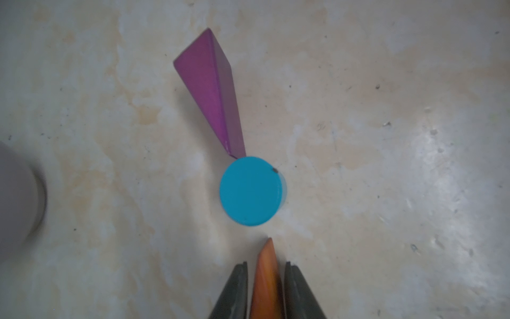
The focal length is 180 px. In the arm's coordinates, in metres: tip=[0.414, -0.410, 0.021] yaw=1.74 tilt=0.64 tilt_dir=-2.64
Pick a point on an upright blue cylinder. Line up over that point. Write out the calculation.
Upright blue cylinder: pixel (250, 190)
Where the gripper would land: (261, 270)
Error right in the image: about 0.000 m
Error up in the image: about 0.038 m
Image right, in the arm's axes = (cos(yaw), sin(yaw)) = (cos(1.74), sin(1.74)) = (-0.168, 0.986)
Image up, in the arm's axes = (-sin(yaw), cos(yaw)) = (-0.986, -0.168)
Move = error right * image right + error up * image up = 0.000 * (-0.168, 0.986) + 0.038 * (-0.986, -0.168) = (-0.037, -0.006) m
New position = tip + move = (0.414, -0.410) + (-0.037, -0.006) = (0.377, -0.416) m
Length of the move = sqrt((-0.037)^2 + (-0.006)^2) = 0.037 m
Already lined up (within 0.02 m)? 0.037 >= 0.02, so no
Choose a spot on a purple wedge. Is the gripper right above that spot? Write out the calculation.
Purple wedge: pixel (212, 85)
Where the gripper would land: (261, 270)
Error right in the image: about -0.019 m
Error up in the image: about 0.086 m
Image right, in the arm's axes = (cos(yaw), sin(yaw)) = (cos(1.74), sin(1.74)) = (-0.168, 0.986)
Image up, in the arm's axes = (-sin(yaw), cos(yaw)) = (-0.986, -0.168)
Move = error right * image right + error up * image up = -0.019 * (-0.168, 0.986) + 0.086 * (-0.986, -0.168) = (-0.082, -0.033) m
New position = tip + move = (0.414, -0.410) + (-0.082, -0.033) = (0.332, -0.443) m
Length of the move = sqrt((-0.082)^2 + (-0.033)^2) = 0.088 m
Lined up (within 0.02 m)? 0.088 >= 0.02, so no
